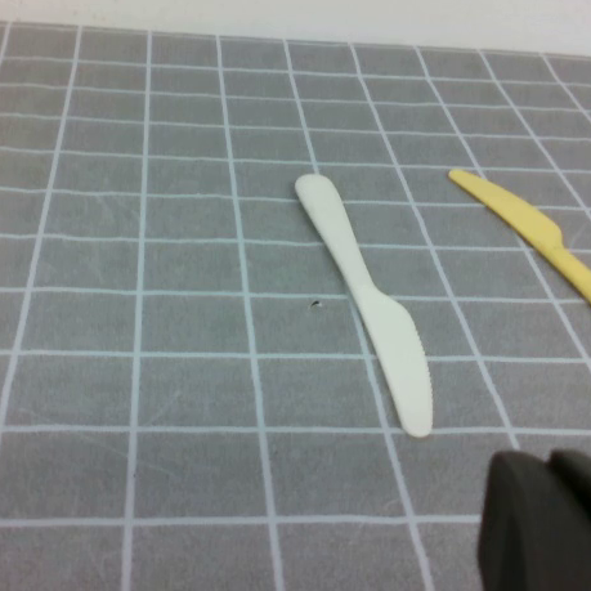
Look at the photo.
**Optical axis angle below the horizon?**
42 degrees

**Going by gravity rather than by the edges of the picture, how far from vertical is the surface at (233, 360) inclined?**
90 degrees

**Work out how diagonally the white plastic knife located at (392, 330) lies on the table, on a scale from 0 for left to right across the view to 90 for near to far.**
74 degrees

